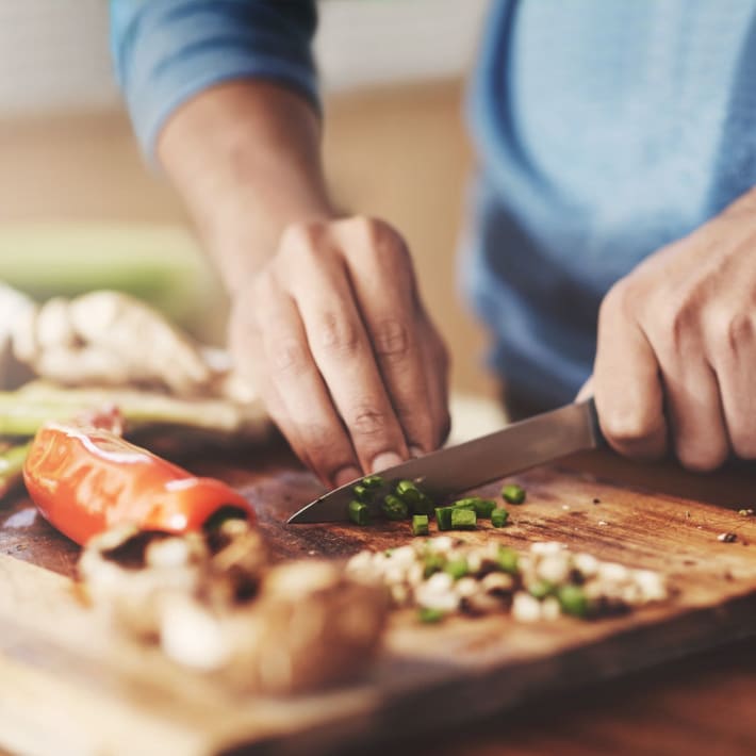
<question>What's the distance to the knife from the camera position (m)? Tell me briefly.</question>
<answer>0.601 m, roughly.</answer>
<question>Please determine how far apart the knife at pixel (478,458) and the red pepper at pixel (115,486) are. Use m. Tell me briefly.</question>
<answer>About 0.145 m apart.</answer>
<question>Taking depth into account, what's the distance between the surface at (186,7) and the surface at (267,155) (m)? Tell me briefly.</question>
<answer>approx 0.092 m</answer>
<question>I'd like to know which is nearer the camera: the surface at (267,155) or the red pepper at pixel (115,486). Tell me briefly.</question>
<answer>Closer: the red pepper at pixel (115,486)</answer>
